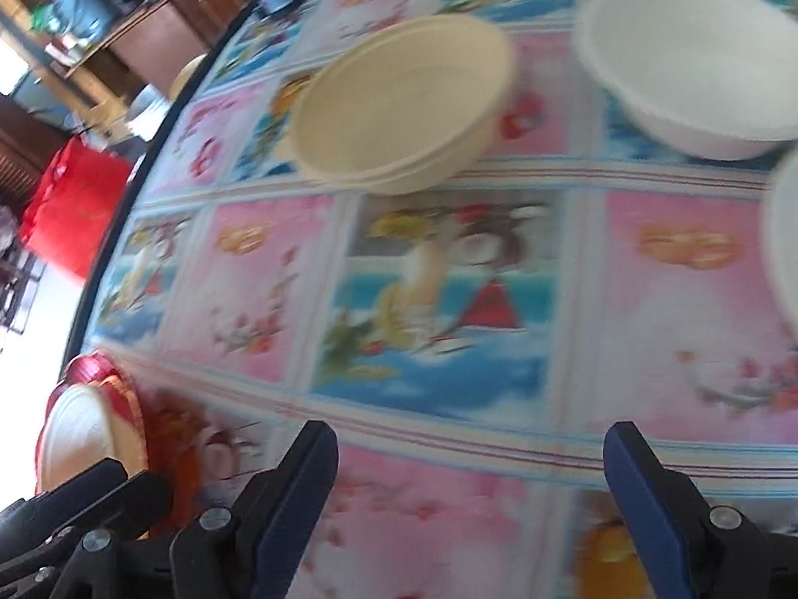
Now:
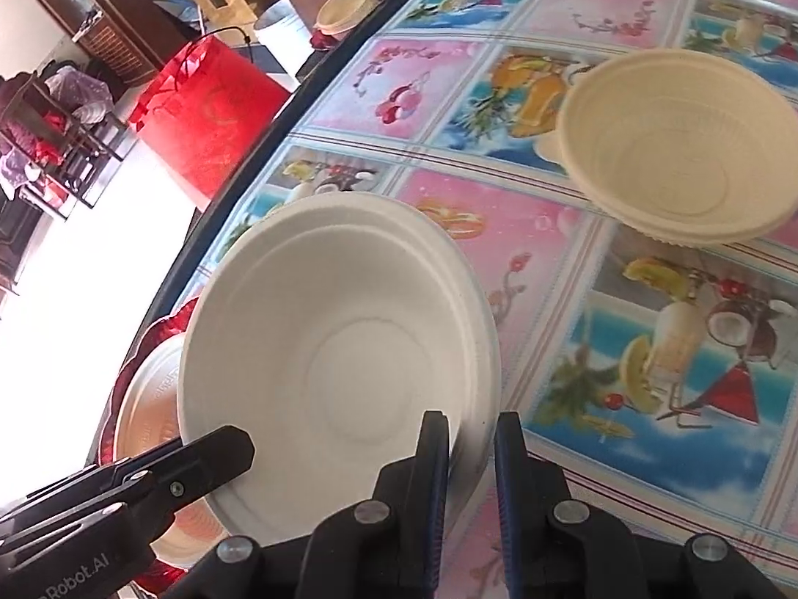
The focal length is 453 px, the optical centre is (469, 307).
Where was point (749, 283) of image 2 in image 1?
[490, 202]
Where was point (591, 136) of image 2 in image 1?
[328, 127]
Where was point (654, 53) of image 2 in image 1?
[379, 35]
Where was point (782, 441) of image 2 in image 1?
[555, 339]
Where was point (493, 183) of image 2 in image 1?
[270, 196]
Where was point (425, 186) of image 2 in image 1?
[225, 217]
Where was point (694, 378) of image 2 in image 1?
[447, 305]
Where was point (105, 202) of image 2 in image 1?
[32, 325]
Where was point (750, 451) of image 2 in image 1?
[519, 358]
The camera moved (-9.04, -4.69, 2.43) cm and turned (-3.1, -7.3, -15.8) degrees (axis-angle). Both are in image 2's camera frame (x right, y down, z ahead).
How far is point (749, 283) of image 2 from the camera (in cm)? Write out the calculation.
Same point in image 1: (490, 202)
Lens distortion: too large to triangulate
Depth by eye ~ 20.8 cm
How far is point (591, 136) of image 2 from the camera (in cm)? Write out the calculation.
Same point in image 1: (328, 127)
Lens distortion: too large to triangulate
Depth by eye ~ 24.1 cm
